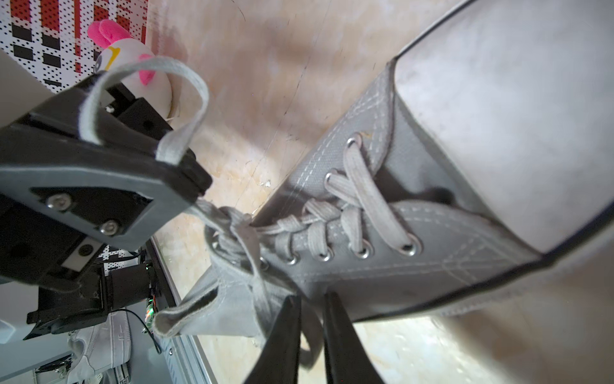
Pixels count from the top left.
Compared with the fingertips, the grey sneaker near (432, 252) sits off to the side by 1.5 in right.
